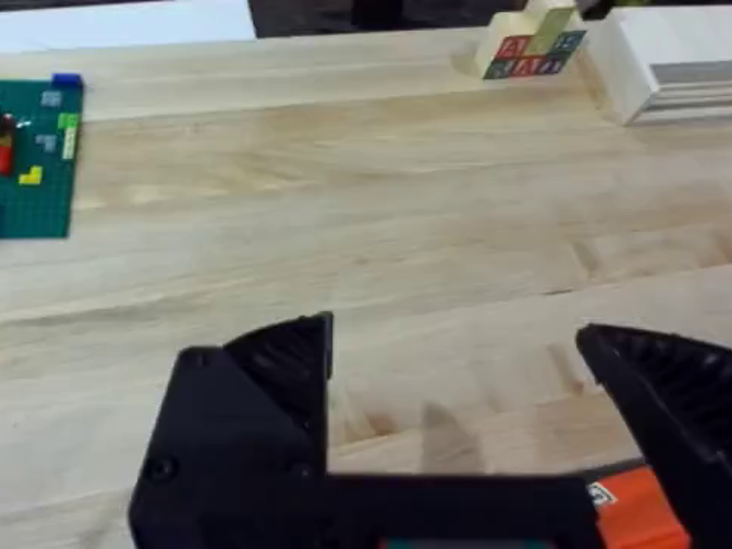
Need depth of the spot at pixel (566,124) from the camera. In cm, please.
59cm
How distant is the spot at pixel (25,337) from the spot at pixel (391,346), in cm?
29cm
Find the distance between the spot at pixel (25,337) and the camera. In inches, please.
16in
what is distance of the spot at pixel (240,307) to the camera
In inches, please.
18in
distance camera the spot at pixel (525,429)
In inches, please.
18in
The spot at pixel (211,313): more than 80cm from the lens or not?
nope
